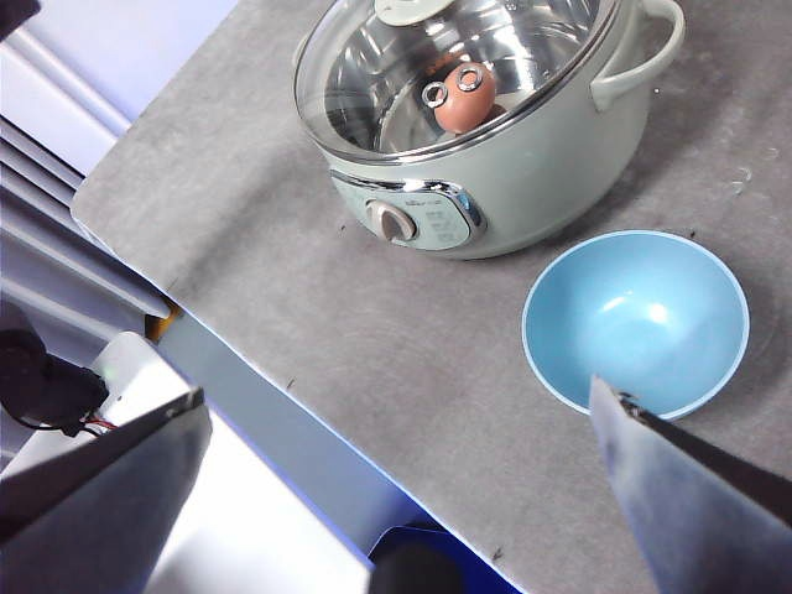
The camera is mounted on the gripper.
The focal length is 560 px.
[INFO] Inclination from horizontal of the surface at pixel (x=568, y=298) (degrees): 64°
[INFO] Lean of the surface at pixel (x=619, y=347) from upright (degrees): 88°
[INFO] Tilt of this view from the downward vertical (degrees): 39°
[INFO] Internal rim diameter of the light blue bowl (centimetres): 11 cm
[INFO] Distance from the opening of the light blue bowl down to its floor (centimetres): 5 cm
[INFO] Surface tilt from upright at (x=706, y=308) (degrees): 29°
